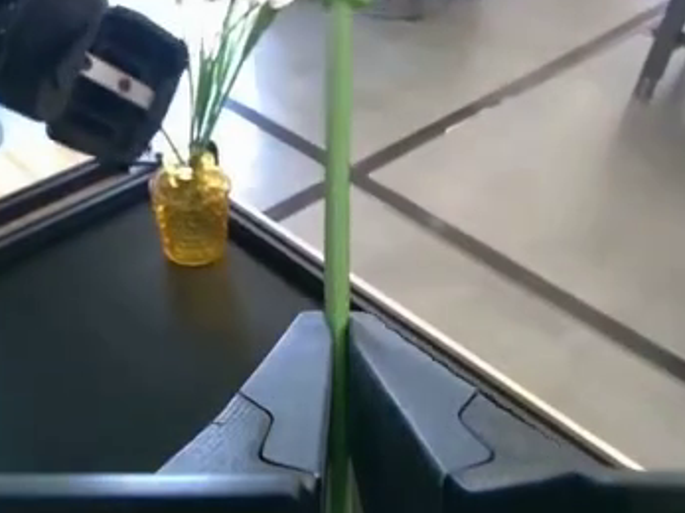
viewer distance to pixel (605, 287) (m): 1.88
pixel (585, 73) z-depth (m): 2.89
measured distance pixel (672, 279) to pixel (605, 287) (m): 0.22
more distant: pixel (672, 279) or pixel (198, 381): pixel (672, 279)
